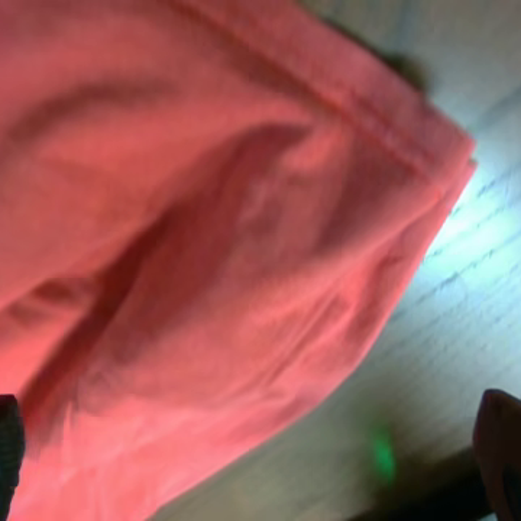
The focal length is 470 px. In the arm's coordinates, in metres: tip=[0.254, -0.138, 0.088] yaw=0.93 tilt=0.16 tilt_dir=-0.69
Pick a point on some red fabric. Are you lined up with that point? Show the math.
Red fabric: at (122, 190)
Where the gripper would land: (247, 229)
Error right in the picture: about -0.048 m
Error up in the picture: about 0.006 m
Picture right, in the arm's axes = (cos(yaw), sin(yaw)) = (cos(0.93), sin(0.93)) = (0.598, 0.802)
Picture up, in the arm's axes = (-sin(yaw), cos(yaw)) = (-0.802, 0.598)
Move = error right * picture right + error up * picture up = -0.048 * (0.598, 0.802) + 0.006 * (-0.802, 0.598) = (-0.034, -0.035) m
Goal = tip + move = (0.254, -0.138) + (-0.034, -0.035) = (0.220, -0.173) m
Distance to move = sqrt((-0.034)^2 + (-0.035)^2) = 0.049 m
Lined up (within 0.02 m)? 0.049 >= 0.02, so no
